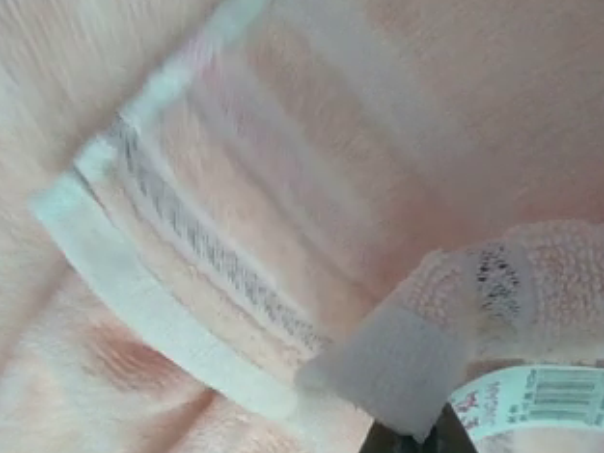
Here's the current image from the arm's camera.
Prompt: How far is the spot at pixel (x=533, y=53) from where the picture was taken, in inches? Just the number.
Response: 6.5

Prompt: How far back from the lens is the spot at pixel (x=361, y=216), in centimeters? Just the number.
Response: 19.4

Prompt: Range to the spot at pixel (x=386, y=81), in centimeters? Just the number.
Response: 17.8

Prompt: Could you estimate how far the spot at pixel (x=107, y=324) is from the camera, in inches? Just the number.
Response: 9.1

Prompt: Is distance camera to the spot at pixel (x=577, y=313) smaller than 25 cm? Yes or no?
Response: yes

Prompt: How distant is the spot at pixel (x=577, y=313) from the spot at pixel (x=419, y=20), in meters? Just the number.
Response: 0.072

